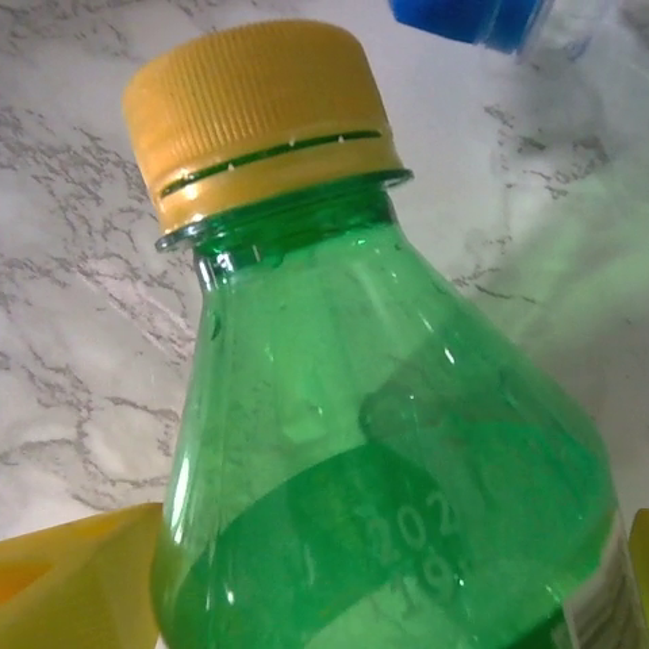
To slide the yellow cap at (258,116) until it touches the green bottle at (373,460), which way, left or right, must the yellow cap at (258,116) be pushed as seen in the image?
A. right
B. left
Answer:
A
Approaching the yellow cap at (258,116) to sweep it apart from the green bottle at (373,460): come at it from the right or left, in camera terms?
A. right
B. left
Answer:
A
